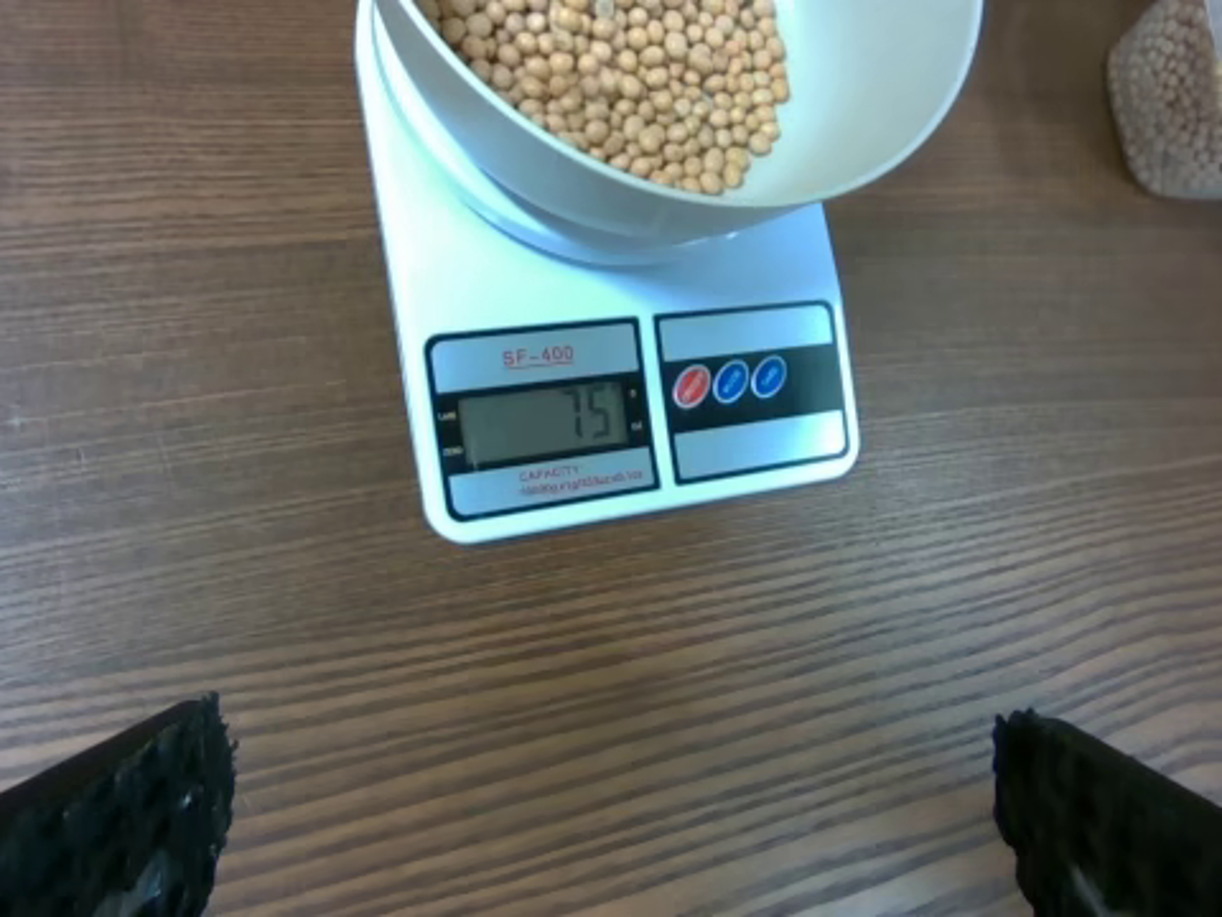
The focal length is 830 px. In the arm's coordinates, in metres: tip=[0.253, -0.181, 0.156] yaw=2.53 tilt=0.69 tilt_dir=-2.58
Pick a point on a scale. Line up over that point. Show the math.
Scale: at (627, 370)
Spot straight below the gripper: (462, 660)
Error right in the image ~ 0.045 m
Error up in the image ~ 0.090 m
Image right, in the arm's axes = (cos(yaw), sin(yaw)) = (cos(2.53), sin(2.53)) = (-0.819, 0.574)
Image up, in the arm's axes = (-sin(yaw), cos(yaw)) = (-0.574, -0.819)
Move = error right * image right + error up * image up = 0.045 * (-0.819, 0.574) + 0.090 * (-0.574, -0.819) = (-0.089, -0.048) m
Target = tip + move = (0.253, -0.181) + (-0.089, -0.048) = (0.164, -0.229) m
Distance to move = sqrt((-0.089)**2 + (-0.048)**2) = 0.101 m
Lined up already (within 0.02 m)? 0.101 >= 0.02, so no
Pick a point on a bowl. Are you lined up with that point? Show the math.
Bowl: at (877, 52)
Spot straight below the gripper: (462, 660)
Error right in the image ~ 0.107 m
Error up in the image ~ 0.182 m
Image right, in the arm's axes = (cos(yaw), sin(yaw)) = (cos(2.53), sin(2.53)) = (-0.819, 0.574)
Image up, in the arm's axes = (-sin(yaw), cos(yaw)) = (-0.574, -0.819)
Move = error right * image right + error up * image up = 0.107 * (-0.819, 0.574) + 0.182 * (-0.574, -0.819) = (-0.192, -0.088) m
Target = tip + move = (0.253, -0.181) + (-0.192, -0.088) = (0.061, -0.269) m
Distance to move = sqrt((-0.192)**2 + (-0.088)**2) = 0.211 m
Lined up (within 0.02 m)? 0.211 >= 0.02, so no
